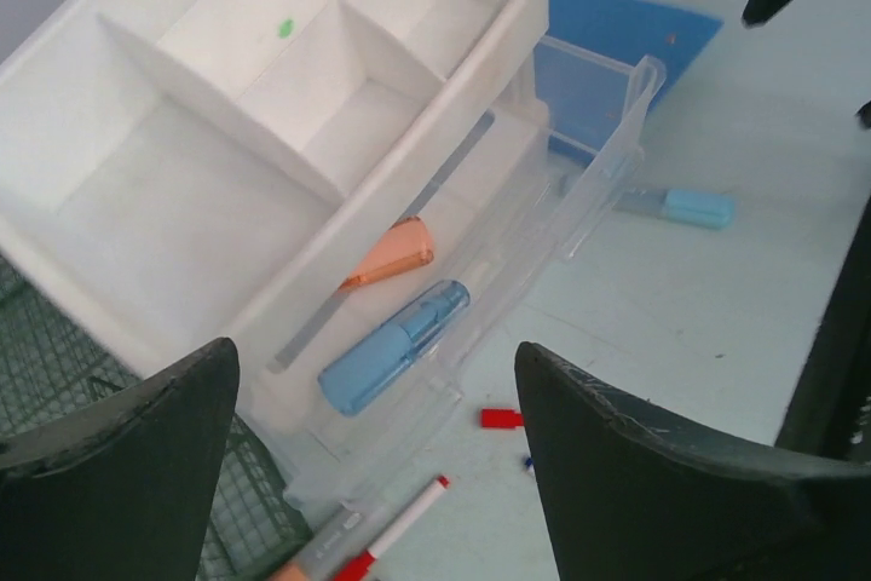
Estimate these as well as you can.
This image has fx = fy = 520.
Suppose the picture is drawn on a screen starting at its bottom row. Which shows up first, the fat orange highlighter at pixel (403, 251) or the pale blue highlighter at pixel (363, 372)?
Answer: the pale blue highlighter
Flicking between left and right images of a stereo camera here, which would appear to jump less: the red-capped marker at pixel (396, 529) or the pale blue highlighter at pixel (363, 372)?
Answer: the red-capped marker
If you pan a magnifier downward starting at the photo's top edge, which of the red-capped marker at pixel (396, 529) or the pale blue highlighter at pixel (363, 372) does it pass over first?
Answer: the pale blue highlighter
If you set aside whichever of the pale blue highlighter at pixel (363, 372) and the red-capped marker at pixel (396, 529) is farther from the camera, is the pale blue highlighter at pixel (363, 372) what remains?
Answer: yes
